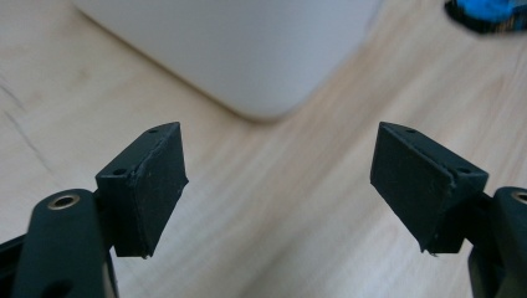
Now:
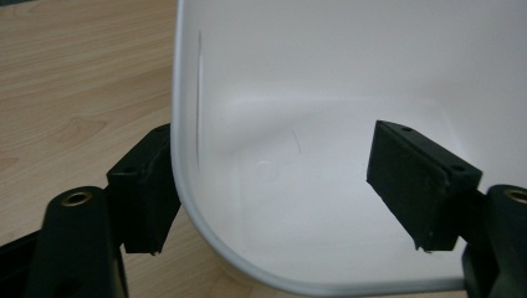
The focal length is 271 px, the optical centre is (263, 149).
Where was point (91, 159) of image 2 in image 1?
[93, 29]
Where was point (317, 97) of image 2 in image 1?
out of view
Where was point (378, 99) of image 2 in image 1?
out of view
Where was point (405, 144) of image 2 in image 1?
on the gripper
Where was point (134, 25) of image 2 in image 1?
out of view
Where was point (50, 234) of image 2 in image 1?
on the gripper
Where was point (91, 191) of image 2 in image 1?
on the gripper
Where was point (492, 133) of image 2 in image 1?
out of view
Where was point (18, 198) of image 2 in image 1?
[31, 64]
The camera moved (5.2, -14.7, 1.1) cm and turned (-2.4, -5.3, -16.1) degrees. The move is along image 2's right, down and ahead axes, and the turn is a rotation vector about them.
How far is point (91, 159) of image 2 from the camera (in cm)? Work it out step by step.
Match in image 1: (93, 29)
Lens distortion: small
Corrected for the turn = (93, 29) rotated by (2.4, 5.3, 16.1) degrees = (162, -17)
Parallax in y = -17 - 159 = -176 px
Pixels from centre = -17 - 149 = -166 px
Depth = (focal length × move down - pixels from centre × move ahead) / parallax = (271 × (-14.7) - (-166) × 1.1) / (-176) = (-3983.7 - (-182.6)) / (-176) = -3801.1 / (-176) = 21.6 cm
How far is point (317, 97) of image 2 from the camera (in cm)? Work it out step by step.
Match in image 1: out of view, so can't triangulate
Depth by eye ≈ 25.9 cm
